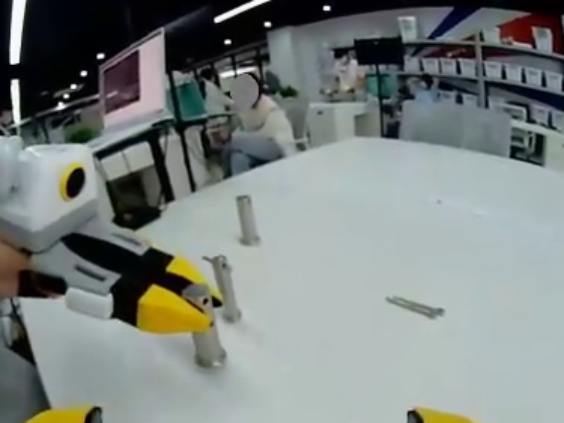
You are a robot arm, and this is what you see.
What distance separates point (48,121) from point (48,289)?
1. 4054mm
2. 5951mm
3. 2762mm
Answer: 2
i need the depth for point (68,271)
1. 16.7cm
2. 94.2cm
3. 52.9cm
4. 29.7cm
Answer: 1
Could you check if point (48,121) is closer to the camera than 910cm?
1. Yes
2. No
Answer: 1
